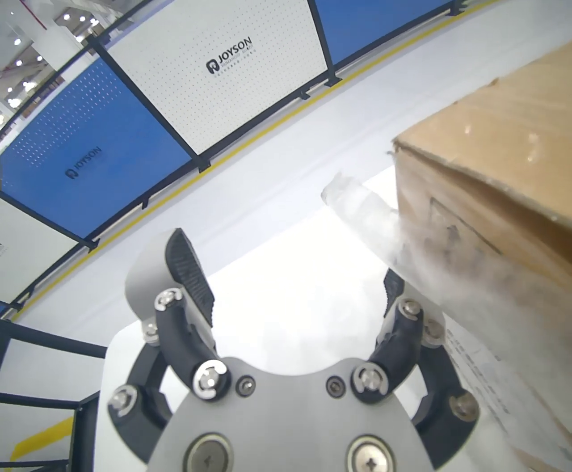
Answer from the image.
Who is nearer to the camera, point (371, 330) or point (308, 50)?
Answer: Point (371, 330)
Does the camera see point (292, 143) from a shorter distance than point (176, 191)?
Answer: Yes
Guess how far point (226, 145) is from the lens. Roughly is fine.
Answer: Approx. 2.1 metres
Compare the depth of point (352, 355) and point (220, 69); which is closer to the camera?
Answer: Point (352, 355)
